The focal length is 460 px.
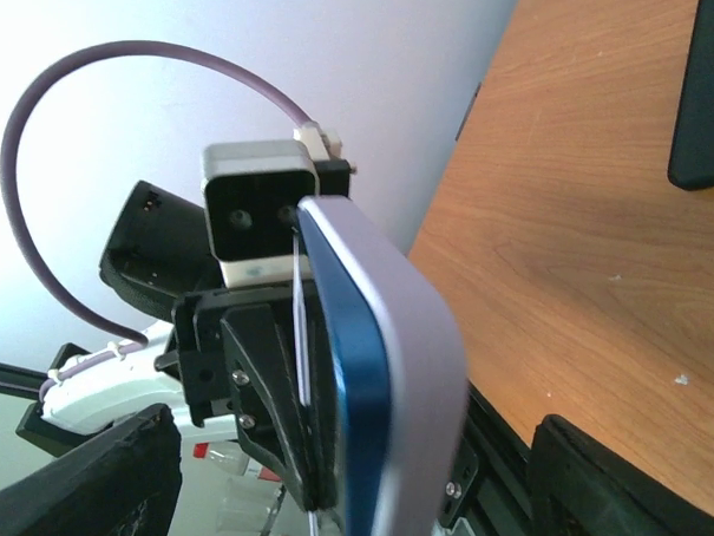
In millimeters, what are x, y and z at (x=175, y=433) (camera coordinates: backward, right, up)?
(-92, -37, -33)

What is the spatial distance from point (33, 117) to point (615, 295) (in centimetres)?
67.3

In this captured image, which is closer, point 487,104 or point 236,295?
point 236,295

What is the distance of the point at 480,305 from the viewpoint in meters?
0.45

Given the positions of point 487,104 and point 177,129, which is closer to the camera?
point 487,104

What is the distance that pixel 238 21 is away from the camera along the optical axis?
597 mm

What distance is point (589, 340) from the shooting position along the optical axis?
313mm

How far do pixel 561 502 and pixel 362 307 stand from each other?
2.05 inches

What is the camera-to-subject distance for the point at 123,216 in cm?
25.4

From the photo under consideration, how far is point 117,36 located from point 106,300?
355 mm

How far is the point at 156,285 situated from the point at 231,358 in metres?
0.10

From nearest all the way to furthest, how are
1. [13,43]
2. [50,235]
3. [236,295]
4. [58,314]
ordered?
1. [236,295]
2. [13,43]
3. [50,235]
4. [58,314]

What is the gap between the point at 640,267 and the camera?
0.29 meters

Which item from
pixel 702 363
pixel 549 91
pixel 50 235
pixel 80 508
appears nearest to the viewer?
pixel 80 508

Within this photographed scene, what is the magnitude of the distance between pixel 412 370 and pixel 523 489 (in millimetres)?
311

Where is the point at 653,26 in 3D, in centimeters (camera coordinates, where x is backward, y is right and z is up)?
(-35.0, 22.4, 18.3)

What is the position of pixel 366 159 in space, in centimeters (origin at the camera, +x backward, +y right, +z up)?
(-68.2, 1.4, 15.9)

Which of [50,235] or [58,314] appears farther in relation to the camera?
[58,314]

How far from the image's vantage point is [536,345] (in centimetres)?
35.7

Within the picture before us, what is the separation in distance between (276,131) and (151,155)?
171 mm

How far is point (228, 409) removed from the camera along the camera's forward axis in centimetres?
21.3

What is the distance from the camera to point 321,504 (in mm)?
137

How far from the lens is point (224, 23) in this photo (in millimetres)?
594
